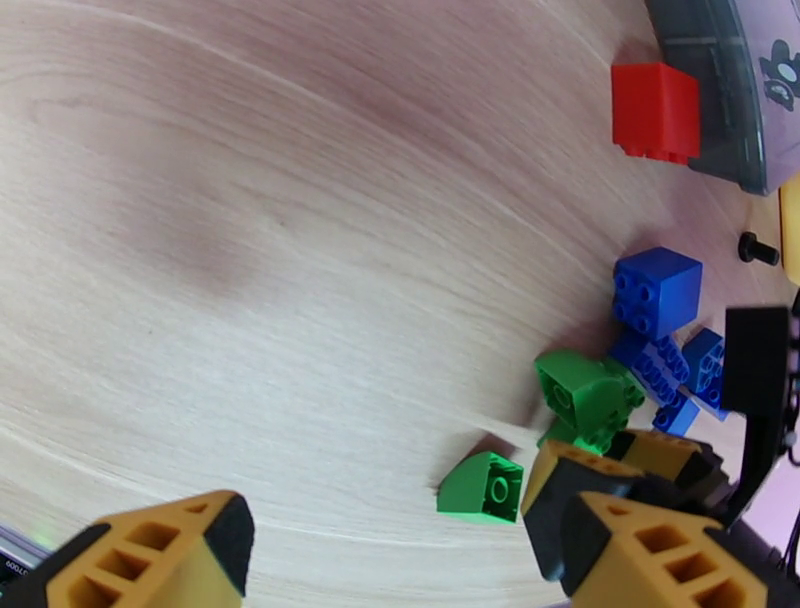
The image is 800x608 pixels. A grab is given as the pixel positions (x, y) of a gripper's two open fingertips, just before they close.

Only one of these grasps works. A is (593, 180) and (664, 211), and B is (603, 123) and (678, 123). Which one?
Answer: B

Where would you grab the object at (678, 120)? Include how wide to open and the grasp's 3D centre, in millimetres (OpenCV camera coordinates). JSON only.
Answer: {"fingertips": [[630, 45], [659, 174]], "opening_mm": 66, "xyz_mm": [115, -95, 153]}

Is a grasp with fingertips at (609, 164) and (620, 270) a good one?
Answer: No

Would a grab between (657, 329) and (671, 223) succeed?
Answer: Yes

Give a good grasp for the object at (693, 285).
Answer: [[637, 352], [643, 213]]

